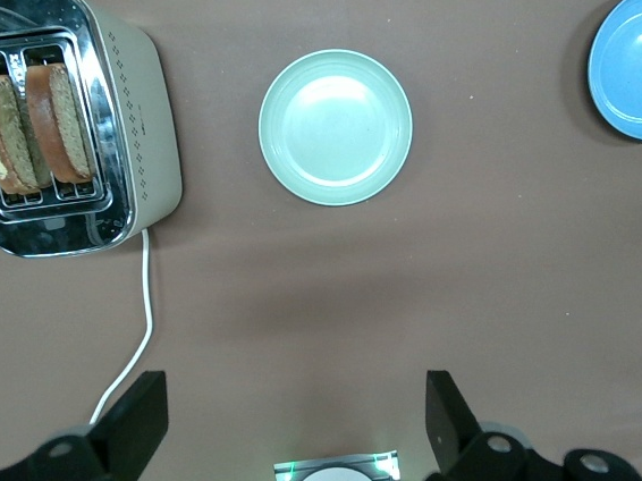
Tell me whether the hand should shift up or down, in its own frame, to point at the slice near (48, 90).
Up
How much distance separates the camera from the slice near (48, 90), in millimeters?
371 mm
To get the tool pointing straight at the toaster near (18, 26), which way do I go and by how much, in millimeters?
Left: 262 mm, up: 208 mm
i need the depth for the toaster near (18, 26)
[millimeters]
386 mm
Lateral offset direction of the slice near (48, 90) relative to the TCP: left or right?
Left
